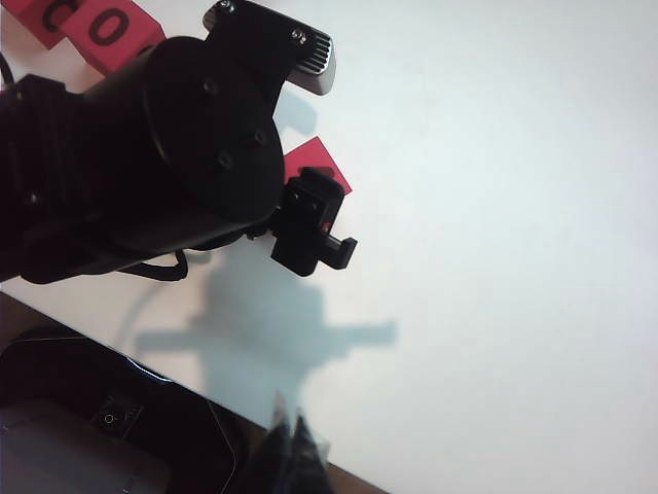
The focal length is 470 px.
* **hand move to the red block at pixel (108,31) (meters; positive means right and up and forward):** [-0.162, 0.036, 0.307]
